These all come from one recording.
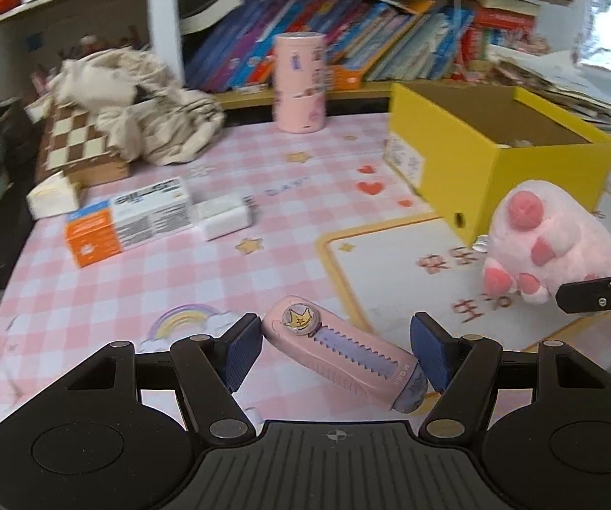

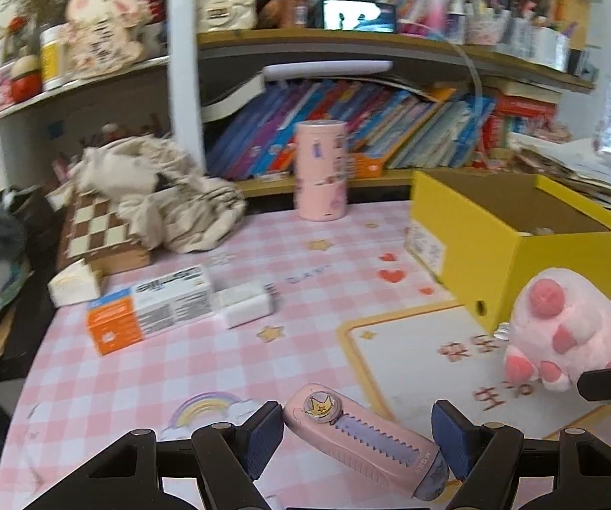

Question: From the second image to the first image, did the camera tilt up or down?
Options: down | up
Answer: down

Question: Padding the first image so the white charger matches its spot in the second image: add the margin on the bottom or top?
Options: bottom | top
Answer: top

